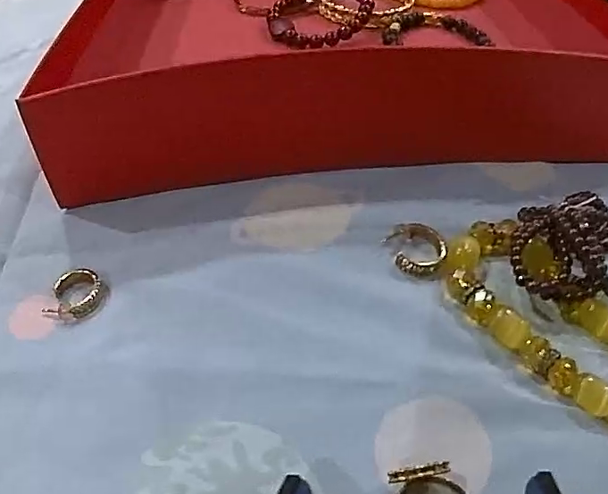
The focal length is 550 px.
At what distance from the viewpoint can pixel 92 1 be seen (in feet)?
0.748

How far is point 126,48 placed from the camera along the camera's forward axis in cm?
27.1

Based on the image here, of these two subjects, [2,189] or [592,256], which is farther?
[2,189]

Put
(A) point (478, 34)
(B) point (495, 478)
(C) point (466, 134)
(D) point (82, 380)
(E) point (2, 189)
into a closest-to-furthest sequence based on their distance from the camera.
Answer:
(B) point (495, 478)
(D) point (82, 380)
(C) point (466, 134)
(E) point (2, 189)
(A) point (478, 34)

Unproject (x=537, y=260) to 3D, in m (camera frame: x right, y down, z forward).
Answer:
(0.073, 0.003, 0.162)

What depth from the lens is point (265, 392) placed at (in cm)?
14.0

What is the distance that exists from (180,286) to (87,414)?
48 millimetres

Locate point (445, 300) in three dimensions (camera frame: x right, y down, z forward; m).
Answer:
(0.042, 0.016, 0.158)

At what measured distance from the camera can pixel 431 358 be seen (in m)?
0.144

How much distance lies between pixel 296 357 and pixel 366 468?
3.7 cm

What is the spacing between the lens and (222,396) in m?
0.140

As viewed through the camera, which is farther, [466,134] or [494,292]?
[466,134]

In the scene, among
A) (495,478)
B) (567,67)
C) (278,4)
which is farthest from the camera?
(278,4)

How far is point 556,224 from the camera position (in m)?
0.162

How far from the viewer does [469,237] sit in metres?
0.170

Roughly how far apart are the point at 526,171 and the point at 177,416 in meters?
0.152

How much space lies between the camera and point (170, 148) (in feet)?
0.599

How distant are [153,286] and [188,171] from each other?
0.045 meters

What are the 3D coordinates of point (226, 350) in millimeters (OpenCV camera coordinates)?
(-22, 28, 150)

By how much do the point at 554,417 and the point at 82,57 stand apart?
0.225m

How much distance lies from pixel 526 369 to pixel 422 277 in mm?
42

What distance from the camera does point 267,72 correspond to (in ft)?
0.541
